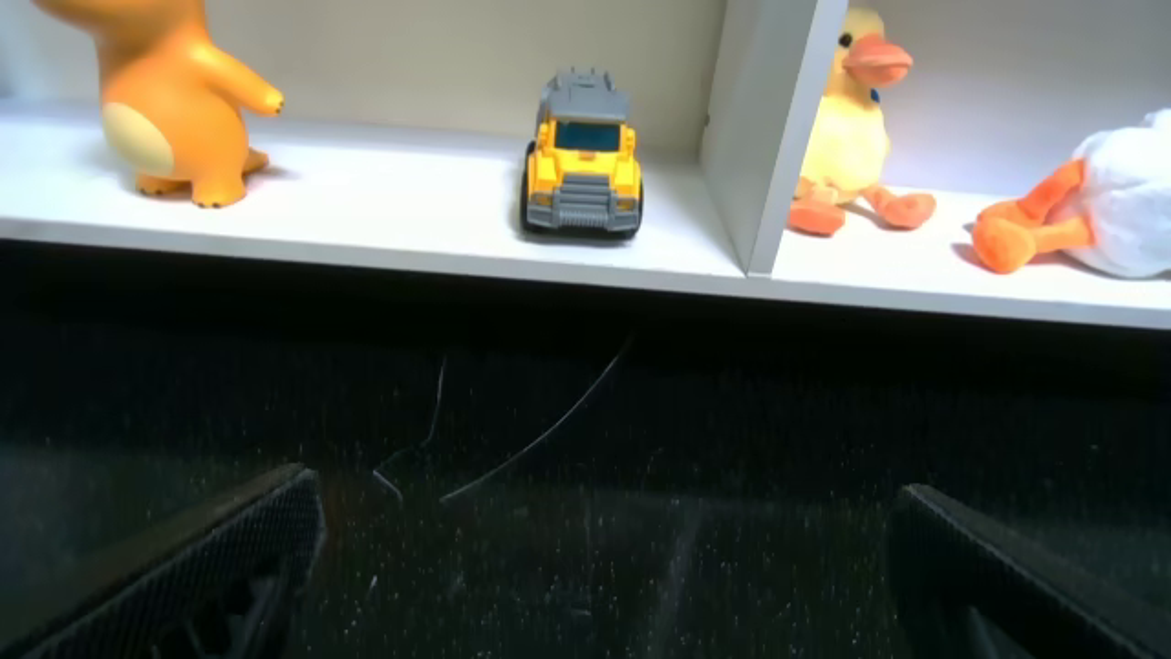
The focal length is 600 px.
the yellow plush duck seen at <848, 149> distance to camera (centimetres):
34.2
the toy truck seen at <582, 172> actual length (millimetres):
82
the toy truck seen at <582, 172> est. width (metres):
0.052
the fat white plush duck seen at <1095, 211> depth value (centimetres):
30.7
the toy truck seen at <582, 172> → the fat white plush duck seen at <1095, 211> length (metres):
0.270
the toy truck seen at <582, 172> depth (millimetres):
281
